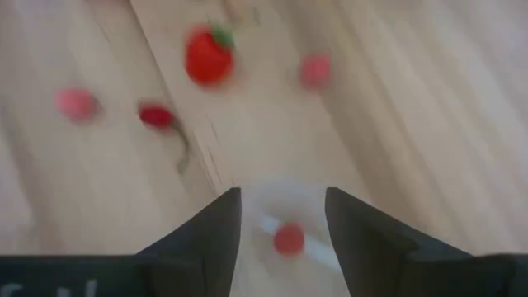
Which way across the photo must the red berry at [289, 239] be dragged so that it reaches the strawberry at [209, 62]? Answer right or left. Left.
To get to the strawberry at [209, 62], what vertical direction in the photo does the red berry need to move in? Up.
